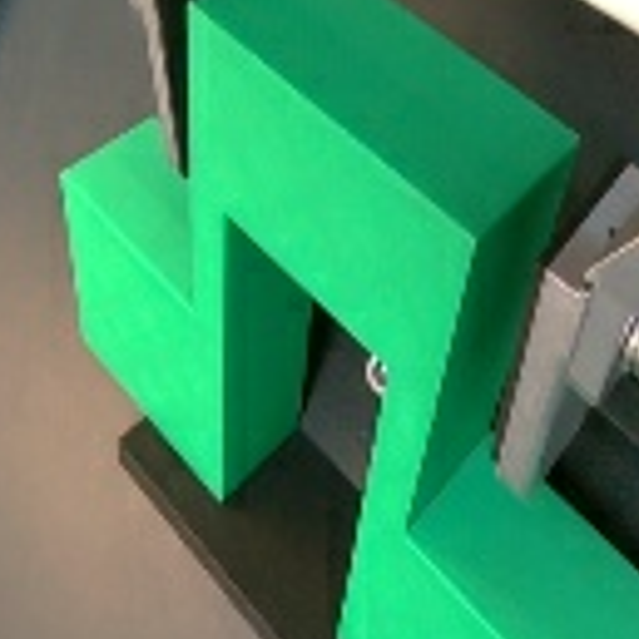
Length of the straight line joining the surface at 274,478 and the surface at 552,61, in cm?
10.8

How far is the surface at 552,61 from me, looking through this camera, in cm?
20.2

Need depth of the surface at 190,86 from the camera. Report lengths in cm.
14.5

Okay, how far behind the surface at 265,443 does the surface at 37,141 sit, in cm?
7.9

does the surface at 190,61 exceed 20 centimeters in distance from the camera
No.

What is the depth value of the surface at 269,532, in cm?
19.8

